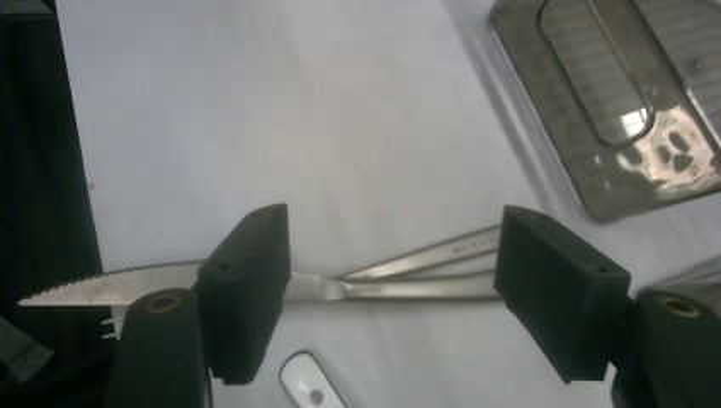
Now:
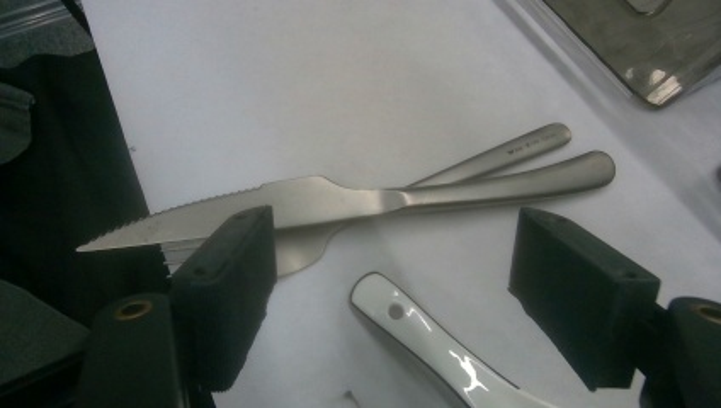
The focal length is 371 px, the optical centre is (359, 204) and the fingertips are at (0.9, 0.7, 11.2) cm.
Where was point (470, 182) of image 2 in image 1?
[409, 278]
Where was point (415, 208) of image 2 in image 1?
[355, 299]
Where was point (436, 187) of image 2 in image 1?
[375, 281]
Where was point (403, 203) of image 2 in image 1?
[344, 293]
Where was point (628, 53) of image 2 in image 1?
[587, 168]
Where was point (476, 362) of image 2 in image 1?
out of view
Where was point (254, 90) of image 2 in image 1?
[224, 140]
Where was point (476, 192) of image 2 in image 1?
[414, 290]
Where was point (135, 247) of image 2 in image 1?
[80, 306]
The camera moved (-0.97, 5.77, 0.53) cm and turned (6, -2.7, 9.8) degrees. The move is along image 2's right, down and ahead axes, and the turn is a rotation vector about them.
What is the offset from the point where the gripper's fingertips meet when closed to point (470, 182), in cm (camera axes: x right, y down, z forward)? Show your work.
Match in image 1: (409, 278)
Lens distortion: small
With the camera's turn undone = (409, 278) rotated by (-6, 2.7, -9.8) degrees = (444, 308)
Parallax in y = 308 - 182 = 126 px
Pixels from centre = 308 - 204 = 104 px
Depth = (focal length · move down - pixels from centre · move ahead) / parallax = (371 · 5.77 - 104 · 0.53) / 126 = (2140.67 - 55.12) / 126 = 2085.55 / 126 = 16.6 cm
Right of the camera = (x - centre x) · depth / focal length = (470 - 359) · 16.6 / 371 = 5.0 cm
Down from the camera = (y - centre y) · depth / focal length = (182 - 204) · 16.6 / 371 = -1.0 cm
Offset = (right, down, depth) - fingertips = (5.0, -1.0, 16.6) - (0.9, 0.7, 11.2) = (4.1, -1.7, 5.4) cm
Between the fingers? no
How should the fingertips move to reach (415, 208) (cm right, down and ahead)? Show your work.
Match in image 1: (355, 299)
Lens distortion: small
With the camera's turn undone = (355, 299) rotated by (-6, 2.7, -9.8) degrees = (393, 339)
Parallax in y = 339 - 208 = 131 px
Pixels from centre = 339 - 204 = 135 px
Depth = (focal length · move down - pixels from centre · move ahead) / parallax = (371 · 5.77 - 135 · 0.53) / 131 = (2140.67 - 71.55) / 131 = 2069.12 / 131 = 15.8 cm
Right of the camera = (x - centre x) · depth / focal length = (415 - 359) · 15.8 / 371 = 2.4 cm
Down from the camera = (y - centre y) · depth / focal length = (208 - 204) · 15.8 / 371 = 0.2 cm
Offset = (right, down, depth) - fingertips = (2.4, 0.2, 15.8) - (0.9, 0.7, 11.2) = (1.5, -0.5, 4.6) cm
Between the fingers? no
